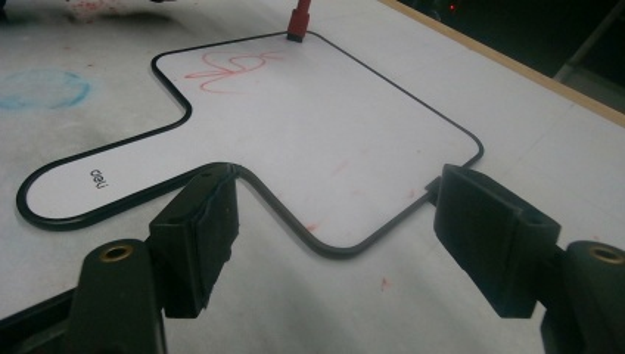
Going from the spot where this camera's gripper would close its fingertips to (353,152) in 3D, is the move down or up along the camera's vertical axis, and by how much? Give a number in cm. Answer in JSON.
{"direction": "up", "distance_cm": 2.1}

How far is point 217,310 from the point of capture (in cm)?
12.3

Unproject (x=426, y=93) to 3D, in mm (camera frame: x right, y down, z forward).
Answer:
(99, -71, 275)

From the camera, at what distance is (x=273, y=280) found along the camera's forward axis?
135 mm

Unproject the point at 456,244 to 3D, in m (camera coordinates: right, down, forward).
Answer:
(0.042, 0.020, 0.093)

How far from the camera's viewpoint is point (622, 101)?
47.46 inches

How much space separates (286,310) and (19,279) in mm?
100

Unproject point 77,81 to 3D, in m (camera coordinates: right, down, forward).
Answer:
(-0.150, -0.061, 0.203)

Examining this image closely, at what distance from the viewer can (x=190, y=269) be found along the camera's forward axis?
6.8cm

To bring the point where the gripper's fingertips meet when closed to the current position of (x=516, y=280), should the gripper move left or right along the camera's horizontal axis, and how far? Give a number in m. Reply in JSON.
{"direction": "right", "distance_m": 0.037}

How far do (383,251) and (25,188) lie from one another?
165 millimetres

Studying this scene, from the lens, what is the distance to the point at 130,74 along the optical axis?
218 mm

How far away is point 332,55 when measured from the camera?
284 mm

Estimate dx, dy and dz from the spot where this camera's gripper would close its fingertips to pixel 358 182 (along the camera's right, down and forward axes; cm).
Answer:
(1.7, -0.4, 6.7)

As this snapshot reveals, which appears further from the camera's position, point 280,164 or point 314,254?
point 280,164

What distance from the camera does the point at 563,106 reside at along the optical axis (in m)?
0.305

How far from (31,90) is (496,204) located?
24.7 cm

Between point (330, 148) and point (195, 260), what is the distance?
13.6cm

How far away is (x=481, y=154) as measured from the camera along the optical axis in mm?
219

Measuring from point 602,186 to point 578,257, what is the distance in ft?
0.737

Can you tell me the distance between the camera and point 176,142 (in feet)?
0.577

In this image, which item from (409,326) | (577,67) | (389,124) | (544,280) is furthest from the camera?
(577,67)

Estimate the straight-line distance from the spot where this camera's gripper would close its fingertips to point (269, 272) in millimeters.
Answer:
50

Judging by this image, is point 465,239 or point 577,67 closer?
point 465,239

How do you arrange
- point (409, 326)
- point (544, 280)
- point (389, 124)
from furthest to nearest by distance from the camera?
point (389, 124) > point (409, 326) > point (544, 280)

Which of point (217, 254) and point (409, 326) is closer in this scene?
point (217, 254)

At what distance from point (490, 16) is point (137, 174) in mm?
1766
